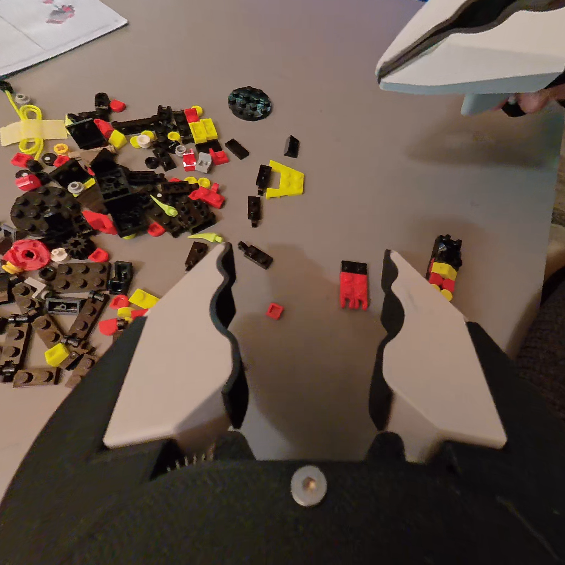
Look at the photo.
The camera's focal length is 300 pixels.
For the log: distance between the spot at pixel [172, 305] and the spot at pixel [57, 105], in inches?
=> About 8.1 in.
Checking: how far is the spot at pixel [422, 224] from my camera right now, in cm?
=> About 20.8 cm.
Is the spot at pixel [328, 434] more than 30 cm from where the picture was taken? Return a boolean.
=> False
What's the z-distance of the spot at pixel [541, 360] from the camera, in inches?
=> About 6.0 in.
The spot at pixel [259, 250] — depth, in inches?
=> About 7.4 in.
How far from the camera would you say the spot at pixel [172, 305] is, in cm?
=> About 10.0 cm.
